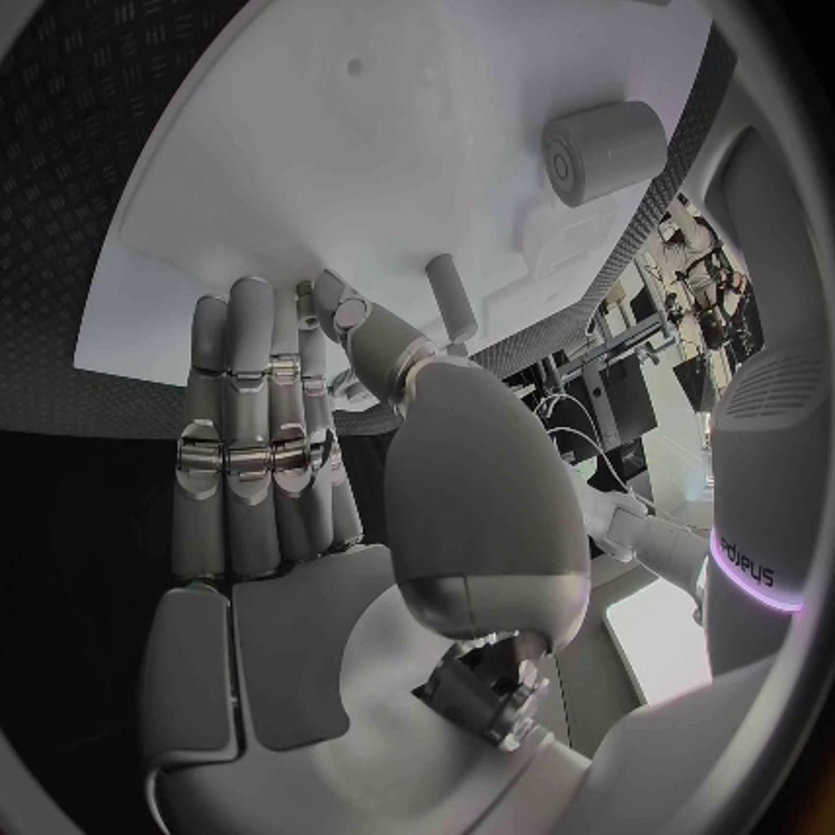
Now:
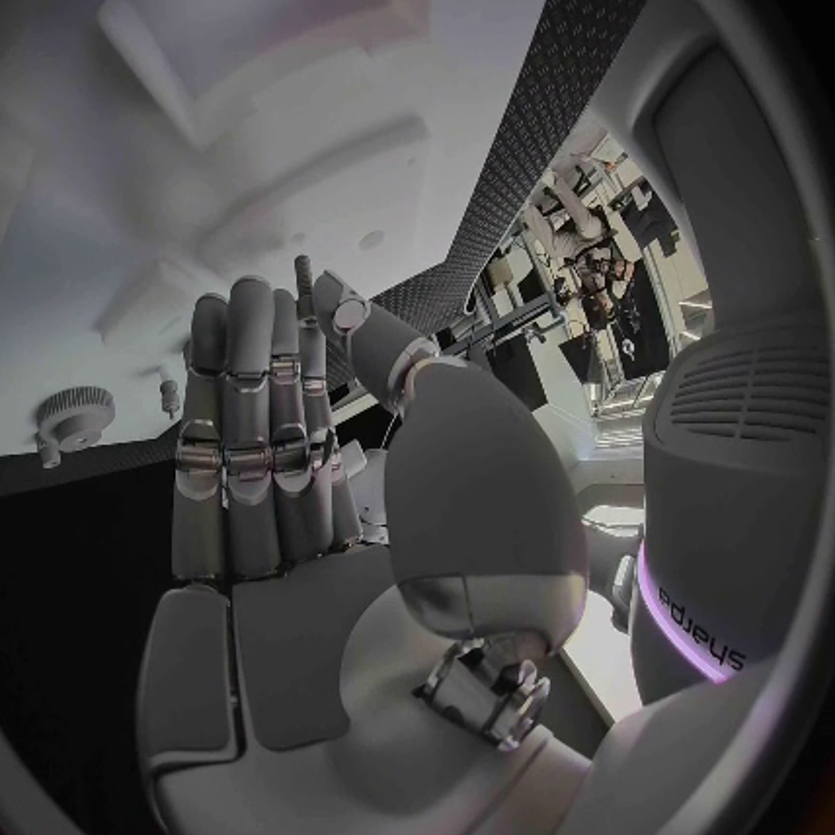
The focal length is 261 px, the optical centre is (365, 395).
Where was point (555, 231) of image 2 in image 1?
[665, 242]
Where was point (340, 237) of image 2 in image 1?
[539, 296]
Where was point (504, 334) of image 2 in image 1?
[617, 354]
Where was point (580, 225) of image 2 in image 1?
[688, 236]
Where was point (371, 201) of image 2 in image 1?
[558, 282]
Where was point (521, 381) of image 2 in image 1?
[631, 402]
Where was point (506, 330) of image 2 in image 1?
[619, 350]
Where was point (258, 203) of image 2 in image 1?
[518, 284]
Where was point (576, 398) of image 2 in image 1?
[688, 429]
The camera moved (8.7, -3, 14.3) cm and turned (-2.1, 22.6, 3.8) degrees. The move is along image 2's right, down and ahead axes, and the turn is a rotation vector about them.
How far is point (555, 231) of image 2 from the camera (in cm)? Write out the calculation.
In image 1: (665, 242)
Lens distortion: too large to triangulate
Estimated depth ≈ 170.0 cm
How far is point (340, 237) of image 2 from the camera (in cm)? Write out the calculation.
In image 1: (539, 296)
Lens distortion: too large to triangulate
Estimated depth ≈ 13.3 cm
